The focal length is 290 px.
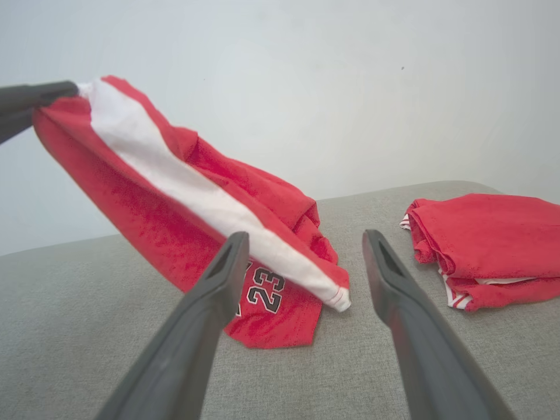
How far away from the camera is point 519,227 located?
0.264 meters

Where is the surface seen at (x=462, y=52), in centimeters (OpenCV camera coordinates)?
(36.8, -32.0, 55.3)

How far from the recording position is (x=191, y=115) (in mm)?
648

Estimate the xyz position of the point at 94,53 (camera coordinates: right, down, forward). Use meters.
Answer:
(-0.362, -0.307, 0.621)

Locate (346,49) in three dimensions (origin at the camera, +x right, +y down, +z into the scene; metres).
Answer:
(0.132, -0.316, 0.575)

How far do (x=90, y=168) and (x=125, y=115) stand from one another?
48 mm

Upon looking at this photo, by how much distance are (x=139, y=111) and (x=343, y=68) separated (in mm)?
485

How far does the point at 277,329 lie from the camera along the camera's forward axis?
9.77 inches

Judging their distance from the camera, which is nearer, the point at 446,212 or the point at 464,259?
the point at 464,259

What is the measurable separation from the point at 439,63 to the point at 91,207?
85.5 centimetres

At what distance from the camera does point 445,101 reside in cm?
58.8

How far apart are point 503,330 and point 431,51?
560 mm

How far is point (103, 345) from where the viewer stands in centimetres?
28.5

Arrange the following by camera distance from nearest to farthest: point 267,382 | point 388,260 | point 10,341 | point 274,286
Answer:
point 388,260
point 267,382
point 274,286
point 10,341

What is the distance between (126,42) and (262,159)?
0.338 m

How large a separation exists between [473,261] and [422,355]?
0.750 ft

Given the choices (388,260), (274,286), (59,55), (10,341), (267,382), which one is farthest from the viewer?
(59,55)

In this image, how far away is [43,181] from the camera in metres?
0.736

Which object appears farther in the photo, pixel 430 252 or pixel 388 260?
pixel 430 252

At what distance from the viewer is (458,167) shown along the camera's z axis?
0.634m

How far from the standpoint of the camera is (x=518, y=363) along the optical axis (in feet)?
0.594

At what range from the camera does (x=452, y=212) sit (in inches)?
12.10

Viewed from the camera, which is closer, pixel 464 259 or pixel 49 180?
pixel 464 259
